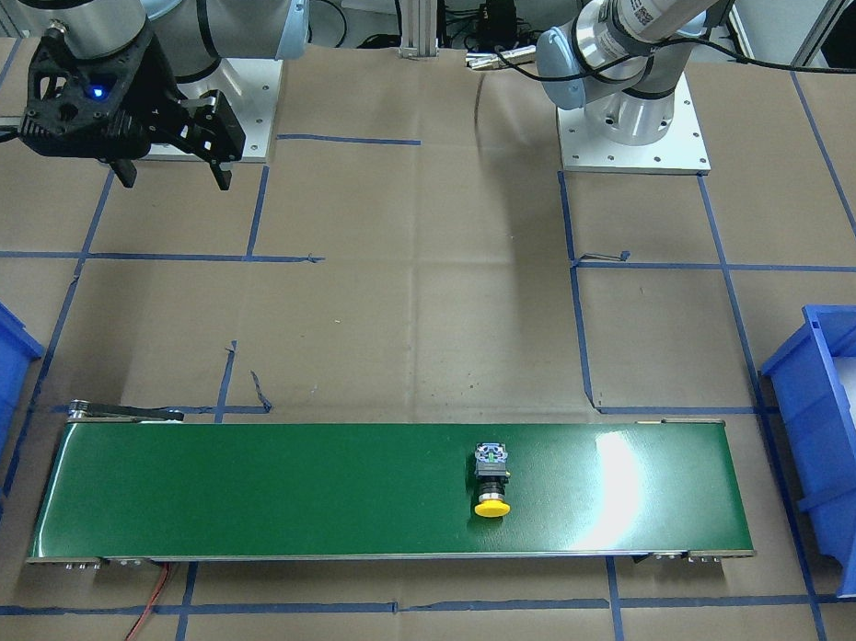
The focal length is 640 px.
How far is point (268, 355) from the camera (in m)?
0.887
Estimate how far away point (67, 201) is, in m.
0.993
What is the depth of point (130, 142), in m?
0.453
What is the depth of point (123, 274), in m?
0.940
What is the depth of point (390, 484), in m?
0.739
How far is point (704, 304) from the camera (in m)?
0.960
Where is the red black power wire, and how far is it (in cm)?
(158, 591), 72.7 cm
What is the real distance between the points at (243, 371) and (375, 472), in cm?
25.7
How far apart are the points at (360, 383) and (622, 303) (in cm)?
40.1
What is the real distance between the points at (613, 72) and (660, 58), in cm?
12.2
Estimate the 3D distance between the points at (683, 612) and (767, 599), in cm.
10.5
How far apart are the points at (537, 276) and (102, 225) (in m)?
0.670
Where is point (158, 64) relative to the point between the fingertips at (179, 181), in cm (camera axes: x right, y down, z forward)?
4.2, -6.2, -13.0
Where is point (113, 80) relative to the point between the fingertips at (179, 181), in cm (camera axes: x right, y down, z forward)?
1.9, -4.3, -15.1
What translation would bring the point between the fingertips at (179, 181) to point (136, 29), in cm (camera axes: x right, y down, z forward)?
4.2, -7.5, -16.2
